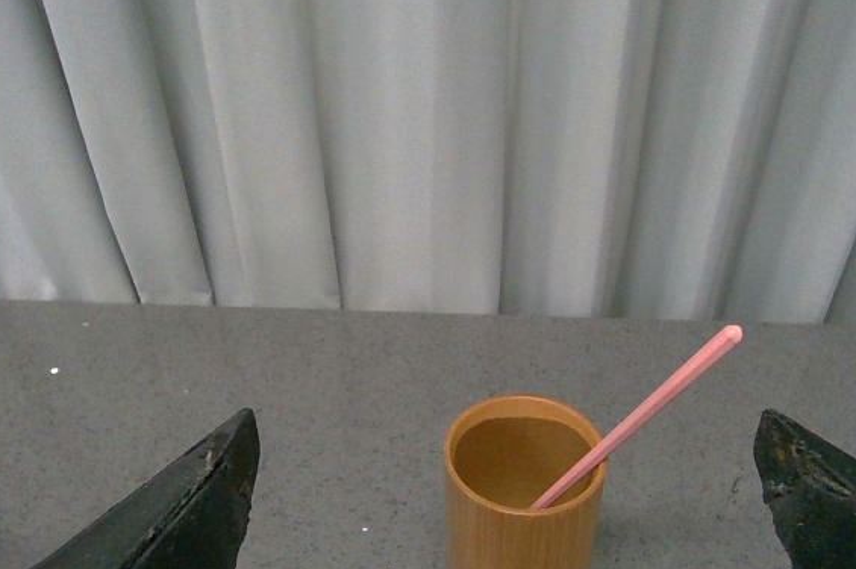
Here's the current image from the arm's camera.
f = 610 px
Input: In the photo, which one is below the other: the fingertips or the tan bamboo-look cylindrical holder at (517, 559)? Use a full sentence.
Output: In the photo, the tan bamboo-look cylindrical holder at (517, 559) is below the fingertips.
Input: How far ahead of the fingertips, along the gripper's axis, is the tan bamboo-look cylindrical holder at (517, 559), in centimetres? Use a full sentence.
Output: Only counting the approach direction, the tan bamboo-look cylindrical holder is forward of the fingertip plane by 11.0 cm.
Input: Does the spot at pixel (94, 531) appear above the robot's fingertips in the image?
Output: No.
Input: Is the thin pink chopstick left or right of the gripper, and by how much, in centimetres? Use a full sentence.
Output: The arm's lateral step to align the jaws with the thin pink chopstick is 10.5 cm to the right.
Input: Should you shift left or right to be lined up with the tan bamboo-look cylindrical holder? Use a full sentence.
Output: The tan bamboo-look cylindrical holder is positioned to the gripper's right.
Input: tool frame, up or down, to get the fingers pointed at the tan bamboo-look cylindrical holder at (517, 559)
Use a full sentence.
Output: In the end effector's frame, pointing straight at the tan bamboo-look cylindrical holder at (517, 559) requires the gripper to move down.
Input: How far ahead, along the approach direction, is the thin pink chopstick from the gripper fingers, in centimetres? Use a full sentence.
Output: The remaining forward travel before the fingers are even with the thin pink chopstick is 12.6 cm.
